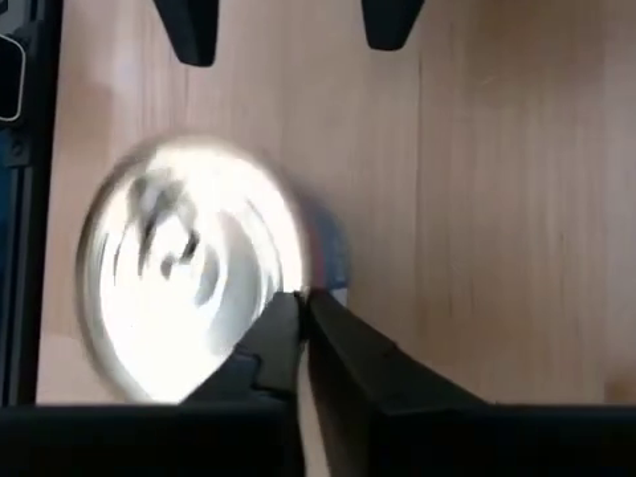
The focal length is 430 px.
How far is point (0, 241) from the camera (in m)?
0.21
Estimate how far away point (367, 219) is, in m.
0.13
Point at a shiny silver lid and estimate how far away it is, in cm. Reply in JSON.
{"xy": [190, 252], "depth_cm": 12.2}
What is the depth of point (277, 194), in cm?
11.6
